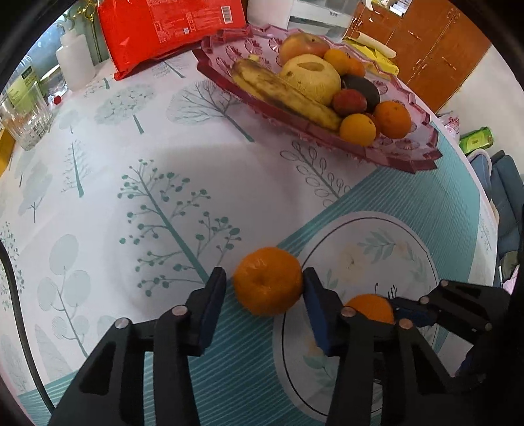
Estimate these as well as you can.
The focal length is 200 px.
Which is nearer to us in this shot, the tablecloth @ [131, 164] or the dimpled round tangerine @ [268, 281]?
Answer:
It's the dimpled round tangerine.
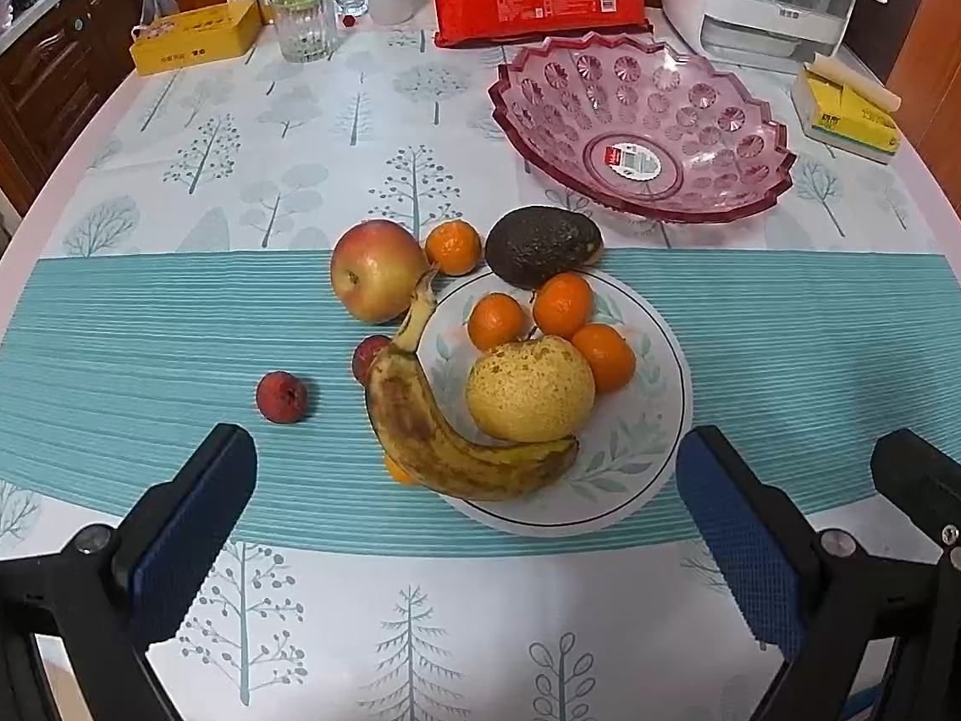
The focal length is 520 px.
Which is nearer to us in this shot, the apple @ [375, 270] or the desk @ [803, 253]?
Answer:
It's the apple.
